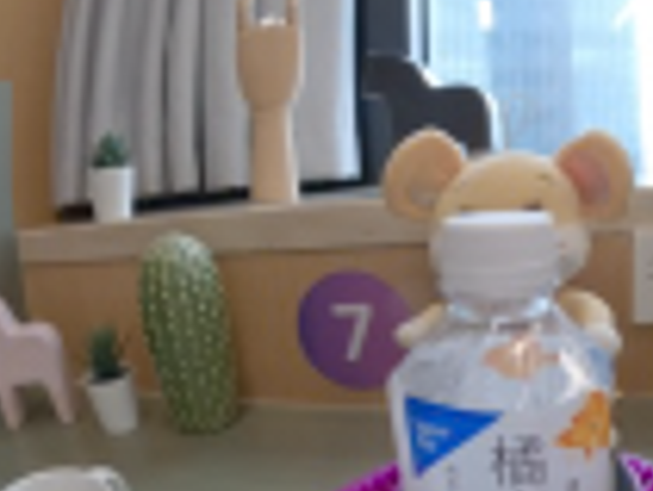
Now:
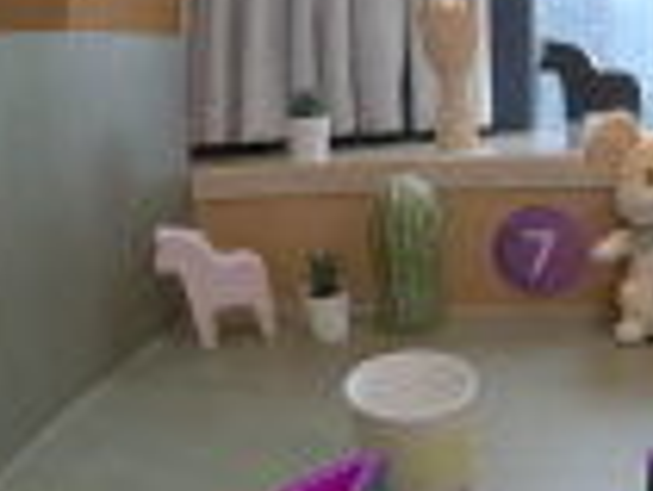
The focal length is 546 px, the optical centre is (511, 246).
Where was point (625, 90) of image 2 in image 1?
[464, 109]
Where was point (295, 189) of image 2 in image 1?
[100, 252]
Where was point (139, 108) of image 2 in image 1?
out of view
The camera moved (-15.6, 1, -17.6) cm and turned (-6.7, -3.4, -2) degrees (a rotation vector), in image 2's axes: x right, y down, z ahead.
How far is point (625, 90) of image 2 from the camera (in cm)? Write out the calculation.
In image 1: (464, 109)
Lens distortion: too large to triangulate
Depth: about 67.7 cm
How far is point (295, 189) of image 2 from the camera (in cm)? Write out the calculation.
In image 1: (100, 252)
Lens distortion: too large to triangulate
Depth: about 68.4 cm
